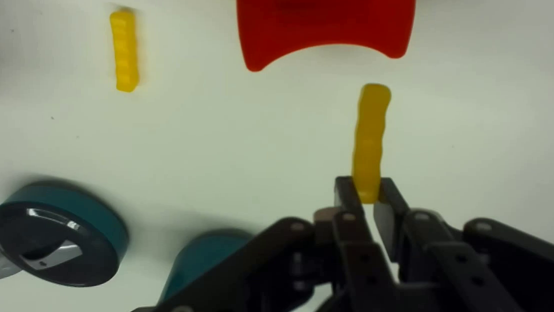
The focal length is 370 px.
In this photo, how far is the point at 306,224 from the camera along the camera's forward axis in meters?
0.123

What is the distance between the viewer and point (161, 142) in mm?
295

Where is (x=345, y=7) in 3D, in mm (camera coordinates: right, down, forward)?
(30, -66, 162)

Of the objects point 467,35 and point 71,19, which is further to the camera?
point 71,19

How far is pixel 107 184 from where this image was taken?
12.88 inches

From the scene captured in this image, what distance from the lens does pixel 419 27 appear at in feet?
0.727

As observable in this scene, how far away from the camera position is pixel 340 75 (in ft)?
0.807

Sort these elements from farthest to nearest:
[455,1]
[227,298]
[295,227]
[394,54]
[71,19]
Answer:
[71,19] > [455,1] > [394,54] > [295,227] > [227,298]

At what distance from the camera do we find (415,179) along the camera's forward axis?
292mm

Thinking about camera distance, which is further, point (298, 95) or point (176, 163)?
point (176, 163)

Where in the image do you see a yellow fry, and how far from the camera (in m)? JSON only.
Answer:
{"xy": [370, 130], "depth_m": 0.155}

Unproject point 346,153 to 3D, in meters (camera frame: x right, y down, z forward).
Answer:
(0.054, -0.002, 0.284)

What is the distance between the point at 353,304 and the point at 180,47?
0.698 feet

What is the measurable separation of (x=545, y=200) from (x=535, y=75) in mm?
118

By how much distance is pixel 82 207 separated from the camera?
0.319 meters

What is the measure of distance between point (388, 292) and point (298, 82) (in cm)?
18.8

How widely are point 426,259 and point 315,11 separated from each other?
0.379ft

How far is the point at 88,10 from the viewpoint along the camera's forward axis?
238 mm
